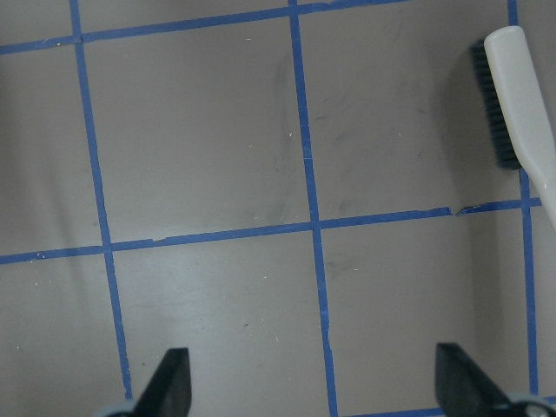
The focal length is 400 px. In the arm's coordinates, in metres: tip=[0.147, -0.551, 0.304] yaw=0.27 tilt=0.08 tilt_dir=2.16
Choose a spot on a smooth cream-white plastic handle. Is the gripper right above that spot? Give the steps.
Smooth cream-white plastic handle: pixel (519, 97)
Spot straight below the gripper: (299, 252)
Error right in the picture ≈ 0.220 m
Error up in the picture ≈ 0.156 m
Picture right, in the arm's axes = (cos(yaw), sin(yaw)) = (cos(0.27), sin(0.27)) = (0.964, 0.267)
Picture up, in the arm's axes = (-sin(yaw), cos(yaw)) = (-0.267, 0.964)
Move = error right * picture right + error up * picture up = 0.220 * (0.964, 0.267) + 0.156 * (-0.267, 0.964) = (0.170, 0.209) m
New position = tip + move = (0.147, -0.551) + (0.170, 0.209) = (0.317, -0.342) m
Length of the move = sqrt(0.170^2 + 0.209^2) = 0.269 m
Lined up (within 0.02 m)? 0.269 >= 0.02, so no
